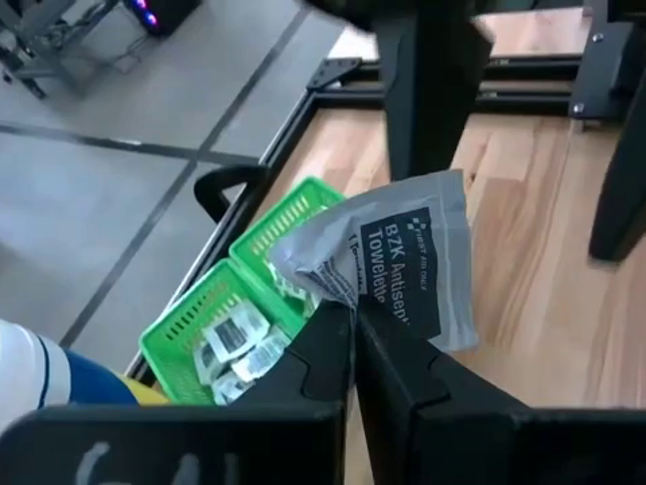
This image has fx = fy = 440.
Operator: whether the spot at pixel (399, 361) is farther from the viewer than the spot at pixel (528, 268)
Reply YES or NO.
Robot: NO
Operator: Please estimate how far the spot at pixel (582, 332) lies from the spot at pixel (528, 268). Answer in a sentence.
Robot: The 3D distance between the spot at pixel (582, 332) and the spot at pixel (528, 268) comes to 65mm.
Operator: What's the distance from my viewpoint to the spot at pixel (591, 86)? Answer in a sentence.
Robot: As far as I can tell, the spot at pixel (591, 86) is 419mm from the camera.
Operator: 660mm: is the spot at pixel (610, 152) farther than that from the camera? Reply YES or NO.
Robot: NO
